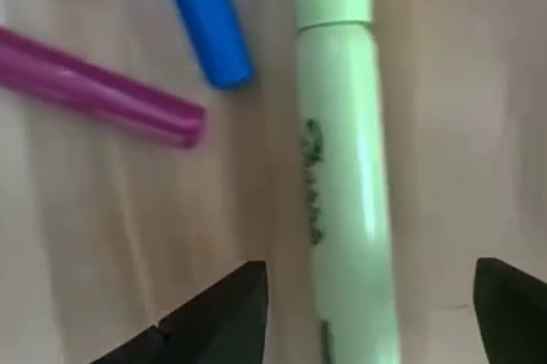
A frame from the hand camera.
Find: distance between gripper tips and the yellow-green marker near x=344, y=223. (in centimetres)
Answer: 1.6 centimetres
